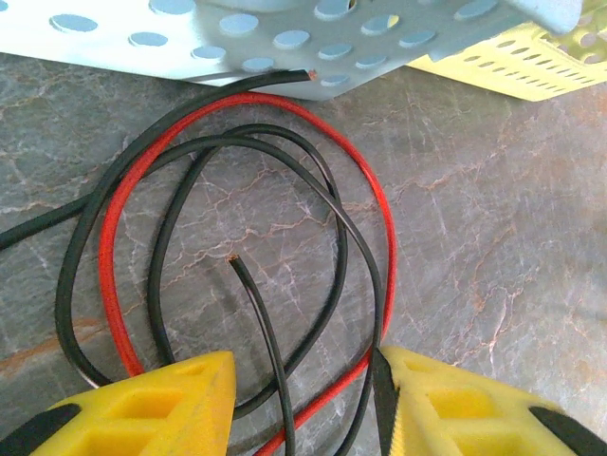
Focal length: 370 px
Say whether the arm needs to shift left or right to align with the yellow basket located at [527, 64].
Confirmed: right.
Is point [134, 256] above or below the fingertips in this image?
Point [134, 256] appears above the fingertips in the image.
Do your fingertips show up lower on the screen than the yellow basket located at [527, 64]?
Yes.
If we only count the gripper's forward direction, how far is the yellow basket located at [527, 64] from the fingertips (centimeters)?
14 centimeters or so.
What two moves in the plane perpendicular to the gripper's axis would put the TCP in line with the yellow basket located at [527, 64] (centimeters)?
Shift 11 centimeters right and 7 centimeters up.
